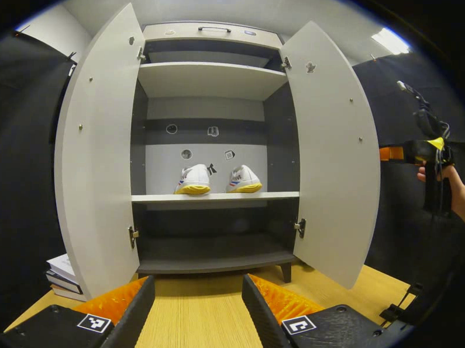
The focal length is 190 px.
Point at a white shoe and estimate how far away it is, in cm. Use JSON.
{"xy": [193, 184], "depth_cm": 41.7}
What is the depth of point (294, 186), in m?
0.50
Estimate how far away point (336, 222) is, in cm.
32.9
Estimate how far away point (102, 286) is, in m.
0.24
